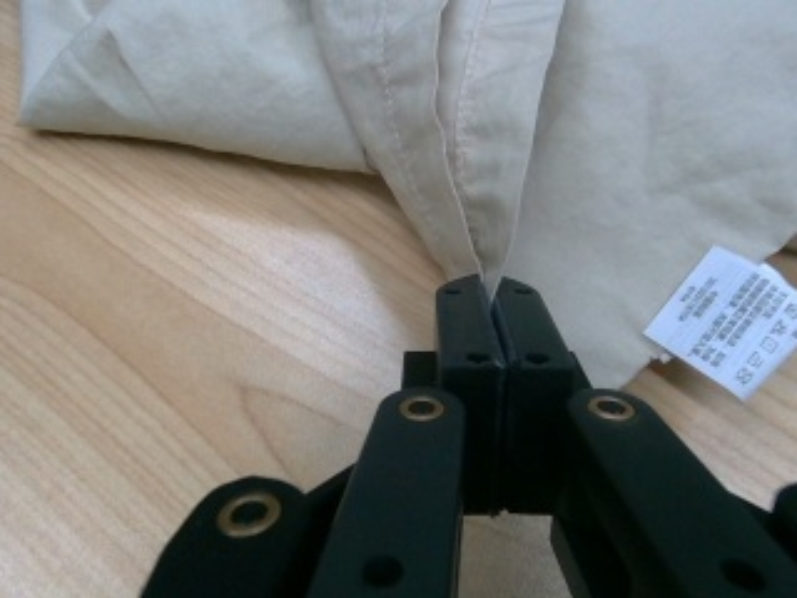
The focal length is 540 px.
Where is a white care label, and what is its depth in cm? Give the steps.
Position in the image: (738, 320)
Opposite edges: (700, 369), (776, 270)
Span in pixels = √((776 − 700)² + (369 − 270)²) = 125 px
True span ≈ 2.6 cm
Distance from the camera = focal length × true span ÷ span in pixels = 540 × 2.6 ÷ 125 = 11.2 cm
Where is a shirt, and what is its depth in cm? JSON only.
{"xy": [698, 138], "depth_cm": 12.4}
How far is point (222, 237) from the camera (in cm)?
13.9
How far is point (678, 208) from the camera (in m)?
0.12
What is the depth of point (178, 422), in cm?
11.2
